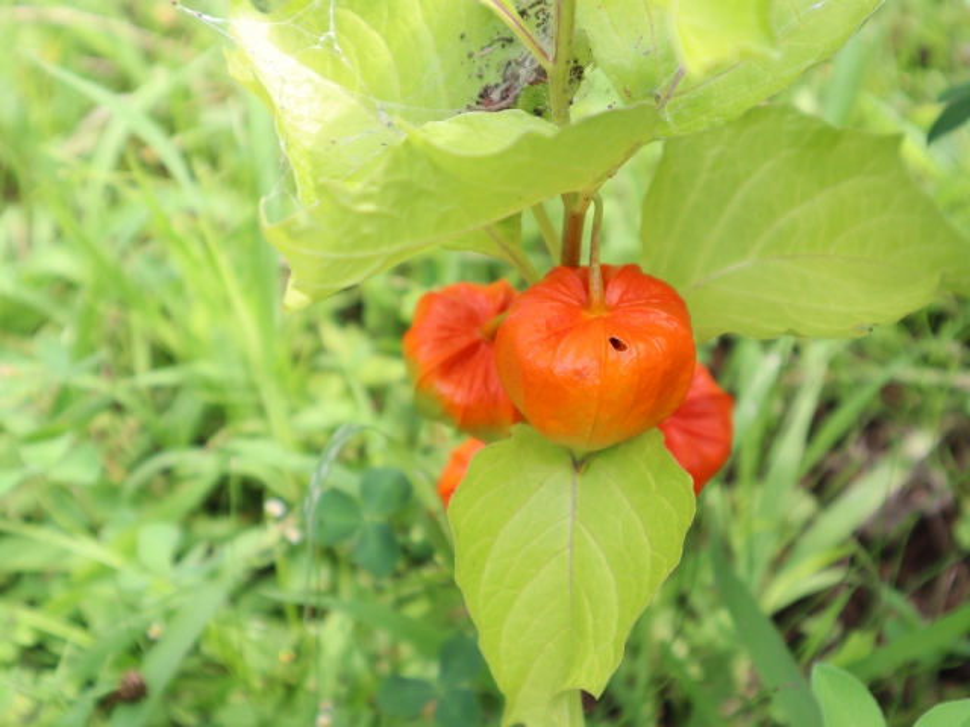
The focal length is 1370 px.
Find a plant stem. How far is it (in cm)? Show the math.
Location: (596, 256)
Edges: (594, 309), (597, 194)
Size in pixels = sqrt((597 - 594)^2 + (309 - 194)^2) = 115 px
Physical size: about 2.8 cm
Depth = focal length * physical size / size in pixels = 1370 * 2.8 / 115 = 33.4 cm
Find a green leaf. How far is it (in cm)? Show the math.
Location: (449, 190)
Edges: (282, 253), (652, 111)
Size in pixels = sqrt((652 - 282)^2 + (253 - 111)^2) = 396 px
Physical size: about 8.1 cm
Depth = focal length * physical size / size in pixels = 1370 * 8.1 / 396 = 28.0 cm
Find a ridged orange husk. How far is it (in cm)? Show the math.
Location: (596, 356)
Edges: (499, 374), (691, 336)
Size in pixels = sqrt((691 - 499)^2 + (374 - 336)^2) = 196 px
Physical size: about 4.6 cm
Depth = focal length * physical size / size in pixels = 1370 * 4.6 / 196 = 32.2 cm
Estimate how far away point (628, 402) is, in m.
0.317
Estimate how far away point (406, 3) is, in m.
0.337
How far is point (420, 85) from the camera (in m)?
0.338
